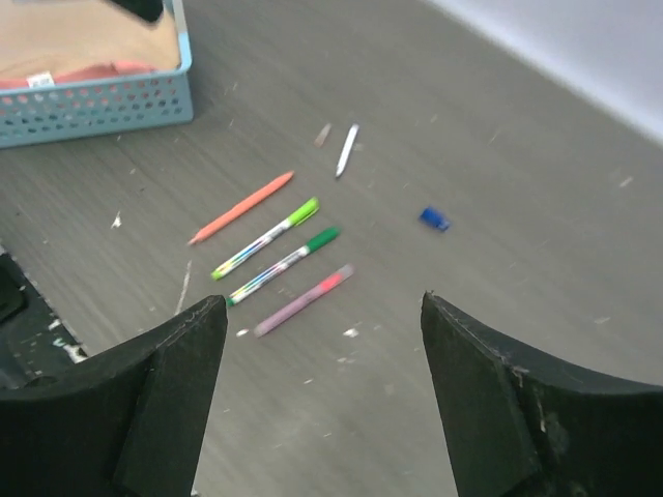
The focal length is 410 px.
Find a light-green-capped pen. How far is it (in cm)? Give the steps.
Location: (312, 206)
Edges: (213, 279), (318, 202)
Size in pixels = √((318 - 213)² + (279 - 202)²) = 130 px
Physical size ≈ 14.2 cm
Depth = focal length · physical size / size in pixels = 410 · 14.2 / 130 = 44.8 cm
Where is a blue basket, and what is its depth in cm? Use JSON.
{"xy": [93, 108], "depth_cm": 45.1}
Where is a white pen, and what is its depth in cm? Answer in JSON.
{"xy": [353, 132], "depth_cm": 51.9}
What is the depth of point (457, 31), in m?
0.642
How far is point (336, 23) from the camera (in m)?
0.625
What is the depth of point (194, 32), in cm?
59.0
